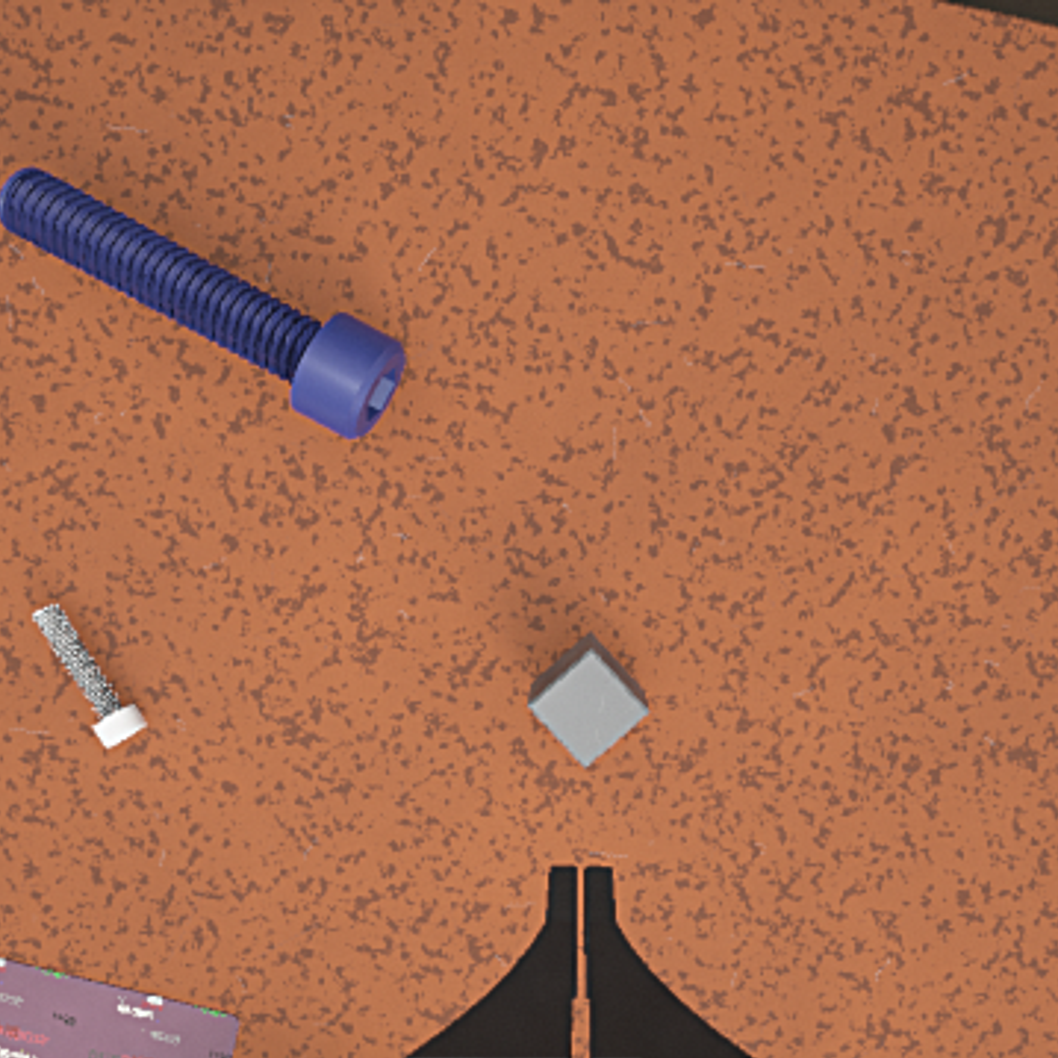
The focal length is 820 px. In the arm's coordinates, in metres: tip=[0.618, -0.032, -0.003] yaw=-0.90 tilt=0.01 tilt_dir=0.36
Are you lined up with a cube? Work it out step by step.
Cube: at (587, 699)
Spot straight below the gripper: (579, 715)
Error right in the image ≈ 0.002 m
Error up in the image ≈ 0.005 m
Image right, in the arm's axes = (cos(yaw), sin(yaw)) = (cos(-0.90), sin(-0.90)) = (0.622, -0.783)
Image up, in the arm's axes = (-sin(yaw), cos(yaw)) = (0.783, 0.622)
Move = error right * image right + error up * image up = 0.002 * (0.622, -0.783) + 0.005 * (0.783, 0.622) = (0.005, 0.002) m
Goal = tip + move = (0.618, -0.032) + (0.005, 0.002) = (0.623, -0.030) m
Length of the move = sqrt(0.005^2 + 0.002^2) = 0.005 m
Lined up (within 0.02 m)? 0.005 < 0.02, so yes
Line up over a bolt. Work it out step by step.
Bolt: at (89, 676)
Spot straight below the gripper: (579, 715)
Error right in the image ≈ -0.147 m
Error up in the image ≈ 0.007 m
Image right, in the arm's axes = (cos(yaw), sin(yaw)) = (cos(-0.90), sin(-0.90)) = (0.622, -0.783)
Image up, in the arm's axes = (-sin(yaw), cos(yaw)) = (0.783, 0.622)
Move = error right * image right + error up * image up = -0.147 * (0.622, -0.783) + 0.007 * (0.783, 0.622) = (-0.086, 0.119) m
Goal = tip + move = (0.618, -0.032) + (-0.086, 0.119) = (0.532, 0.087) m
Length of the move = sqrt((-0.086)^2 + 0.119^2) = 0.147 m
Lined up already (within 0.02 m)? 0.147 >= 0.02, so no
